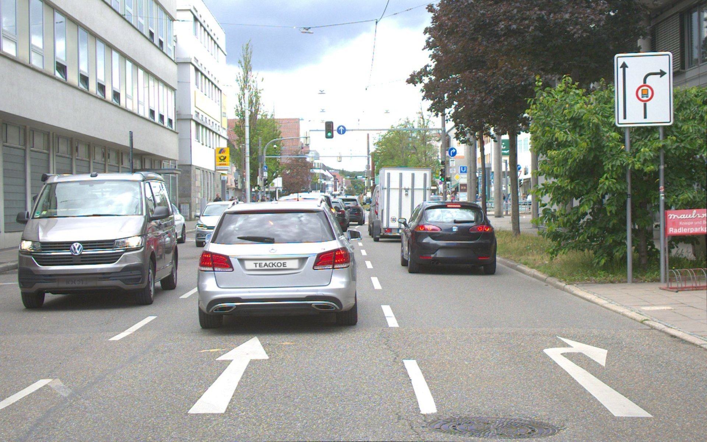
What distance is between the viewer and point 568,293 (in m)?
20.3

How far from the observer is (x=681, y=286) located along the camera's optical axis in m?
19.1

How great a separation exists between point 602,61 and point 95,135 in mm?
25087

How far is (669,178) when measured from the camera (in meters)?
20.9

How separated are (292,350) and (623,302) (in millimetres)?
6791

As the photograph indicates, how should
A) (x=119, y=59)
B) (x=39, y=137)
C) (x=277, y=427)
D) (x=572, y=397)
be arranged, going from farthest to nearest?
(x=119, y=59), (x=39, y=137), (x=572, y=397), (x=277, y=427)

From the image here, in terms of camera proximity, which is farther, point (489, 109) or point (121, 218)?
point (489, 109)

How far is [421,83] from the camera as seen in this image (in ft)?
158

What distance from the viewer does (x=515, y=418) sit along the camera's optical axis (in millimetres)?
8678

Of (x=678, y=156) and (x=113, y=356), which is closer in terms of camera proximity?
(x=113, y=356)

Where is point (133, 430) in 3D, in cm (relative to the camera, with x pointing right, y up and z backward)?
(-142, -139, -823)

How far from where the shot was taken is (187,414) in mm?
8846

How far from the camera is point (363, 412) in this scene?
349 inches

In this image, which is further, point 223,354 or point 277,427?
point 223,354

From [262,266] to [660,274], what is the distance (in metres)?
9.65

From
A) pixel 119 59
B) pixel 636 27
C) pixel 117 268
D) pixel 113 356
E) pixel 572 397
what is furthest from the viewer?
pixel 119 59

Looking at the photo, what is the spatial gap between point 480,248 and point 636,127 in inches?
188

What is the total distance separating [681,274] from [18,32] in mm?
23512

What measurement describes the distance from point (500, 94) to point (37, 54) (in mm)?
14160

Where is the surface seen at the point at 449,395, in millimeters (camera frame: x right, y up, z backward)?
(743, -1350, -9565)

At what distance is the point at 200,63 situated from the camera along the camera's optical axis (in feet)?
261

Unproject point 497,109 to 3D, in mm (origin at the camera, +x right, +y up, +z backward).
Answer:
(4187, 3035, -36038)

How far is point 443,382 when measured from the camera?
10291 mm
